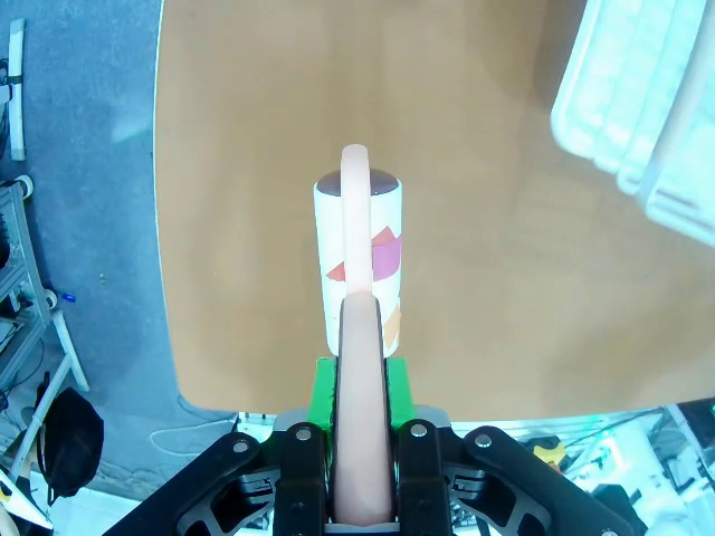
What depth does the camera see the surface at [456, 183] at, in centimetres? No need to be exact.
38
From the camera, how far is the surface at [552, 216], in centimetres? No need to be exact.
41
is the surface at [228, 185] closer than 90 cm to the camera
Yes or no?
yes
